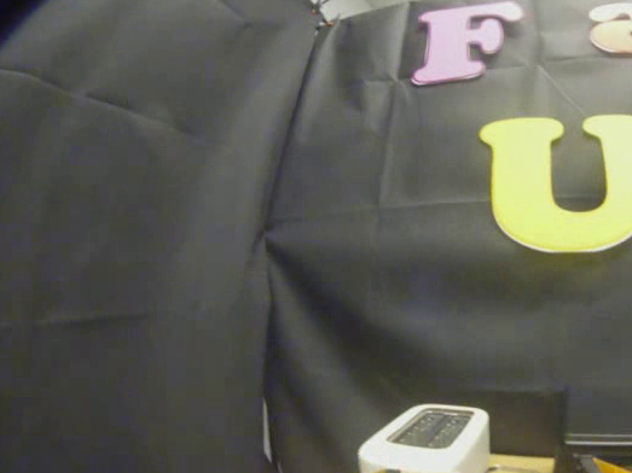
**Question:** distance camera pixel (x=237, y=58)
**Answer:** The depth is 93.2 cm.

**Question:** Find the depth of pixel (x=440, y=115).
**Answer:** I'd estimate 83.9 cm.

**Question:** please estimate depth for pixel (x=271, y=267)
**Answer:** Looks like 91.8 cm.

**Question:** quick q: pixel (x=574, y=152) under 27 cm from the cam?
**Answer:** no

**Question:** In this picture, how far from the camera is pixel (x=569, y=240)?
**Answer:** About 59.0 cm.

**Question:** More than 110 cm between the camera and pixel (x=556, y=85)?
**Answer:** no

